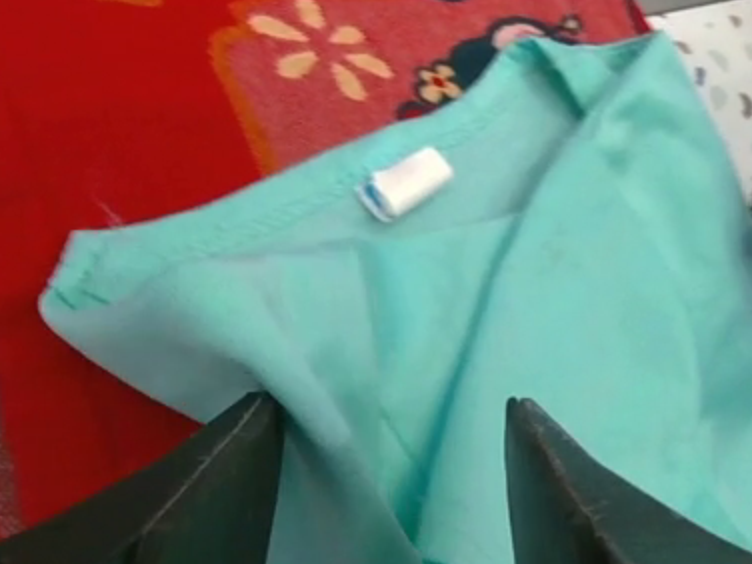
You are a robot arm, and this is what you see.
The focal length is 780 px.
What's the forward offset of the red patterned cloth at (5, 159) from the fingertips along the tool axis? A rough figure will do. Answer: 2 in
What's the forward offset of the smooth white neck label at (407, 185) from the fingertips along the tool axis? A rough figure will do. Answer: 3 in
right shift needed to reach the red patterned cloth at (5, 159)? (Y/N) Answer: N
